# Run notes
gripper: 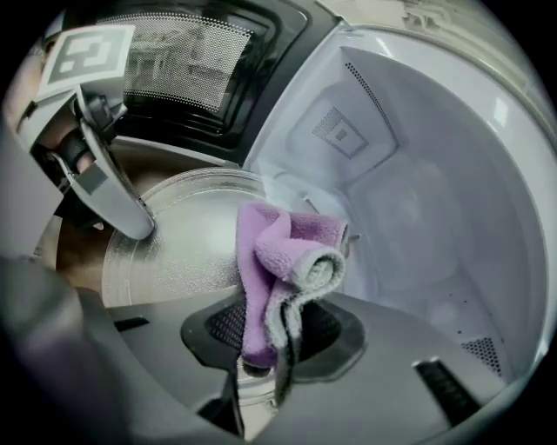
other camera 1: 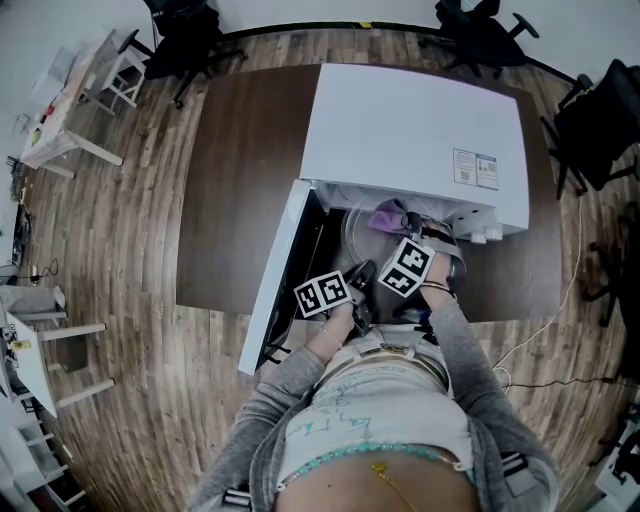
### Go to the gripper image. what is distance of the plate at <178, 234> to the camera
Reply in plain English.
Along the camera's viewing axis, the plate at <178, 234> is 111 mm out.

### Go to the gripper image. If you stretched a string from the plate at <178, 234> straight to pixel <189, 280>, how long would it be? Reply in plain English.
Going straight from the plate at <178, 234> to pixel <189, 280> covers 46 mm.

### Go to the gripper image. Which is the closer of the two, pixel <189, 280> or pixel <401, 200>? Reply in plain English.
Looking at pixel <189, 280> and pixel <401, 200>, the camera sits closer to pixel <189, 280>.

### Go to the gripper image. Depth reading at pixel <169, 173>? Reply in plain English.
The z-distance from the camera to pixel <169, 173> is 153 mm.

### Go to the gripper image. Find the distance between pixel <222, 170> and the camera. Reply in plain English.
The camera is separated from pixel <222, 170> by 143 mm.

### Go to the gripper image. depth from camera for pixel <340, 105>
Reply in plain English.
Relative to the camera, pixel <340, 105> sits at a depth of 147 mm.

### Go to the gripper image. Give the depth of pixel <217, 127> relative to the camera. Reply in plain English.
In camera coordinates, pixel <217, 127> has a depth of 153 mm.

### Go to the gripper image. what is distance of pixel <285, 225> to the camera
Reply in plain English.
Relative to the camera, pixel <285, 225> sits at a depth of 100 mm.

